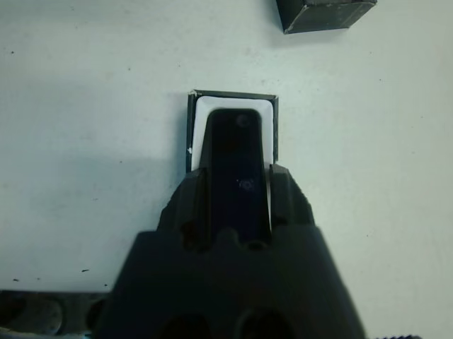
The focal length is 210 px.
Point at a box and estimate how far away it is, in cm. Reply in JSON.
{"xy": [301, 15], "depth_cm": 12.6}
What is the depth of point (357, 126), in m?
0.159
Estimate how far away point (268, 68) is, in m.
0.142
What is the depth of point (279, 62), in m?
0.144
